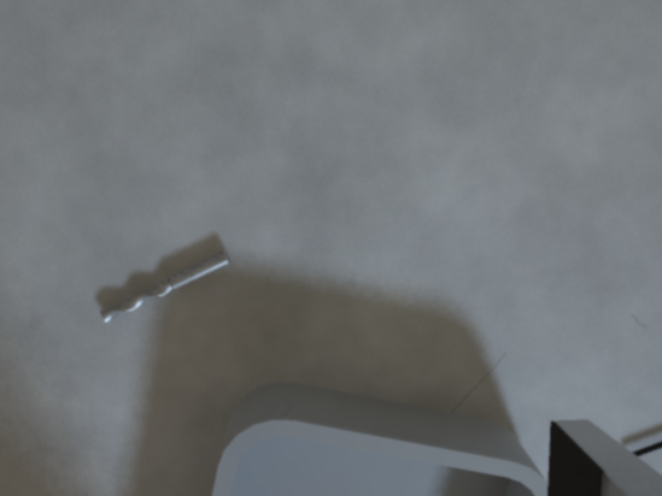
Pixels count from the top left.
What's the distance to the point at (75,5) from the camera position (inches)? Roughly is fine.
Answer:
9 inches
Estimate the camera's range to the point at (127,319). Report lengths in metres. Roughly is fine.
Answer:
0.27 metres
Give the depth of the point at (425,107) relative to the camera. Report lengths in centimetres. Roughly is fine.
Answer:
26 centimetres
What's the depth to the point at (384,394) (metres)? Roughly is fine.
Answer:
0.28 metres
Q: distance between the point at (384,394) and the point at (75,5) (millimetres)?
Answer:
210 millimetres
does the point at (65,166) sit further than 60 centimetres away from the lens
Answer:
no
